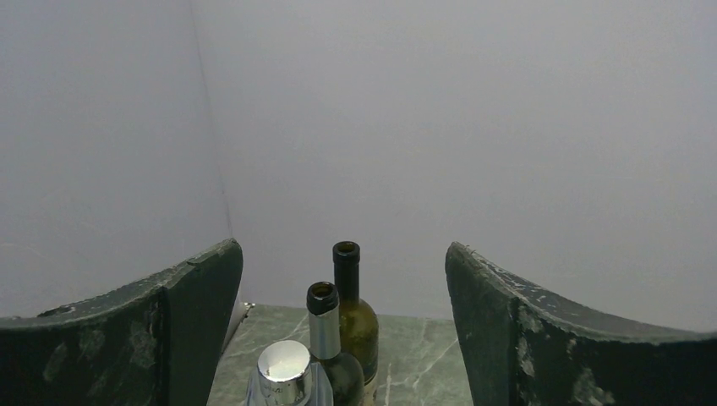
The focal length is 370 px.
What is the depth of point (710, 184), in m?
0.55
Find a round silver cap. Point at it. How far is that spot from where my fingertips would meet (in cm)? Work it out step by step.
Where the fingertips would meet: pixel (342, 248), depth ≈ 14.9 cm
Round silver cap: pixel (285, 359), depth ≈ 23.1 cm
Forward = object depth − fingertip depth = 23.1 − 14.9 = 8.2 cm
Right of the fingertips ≈ -4.0 cm
Down from the fingertips ≈ 8.0 cm
Distance = √(forward² + right² + down²) = √(8.2² + (-4.0)² + 8.0²) = 12.1 cm
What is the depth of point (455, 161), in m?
0.59
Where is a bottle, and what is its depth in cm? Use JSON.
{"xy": [342, 367], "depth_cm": 35.5}
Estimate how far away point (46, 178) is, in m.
0.33
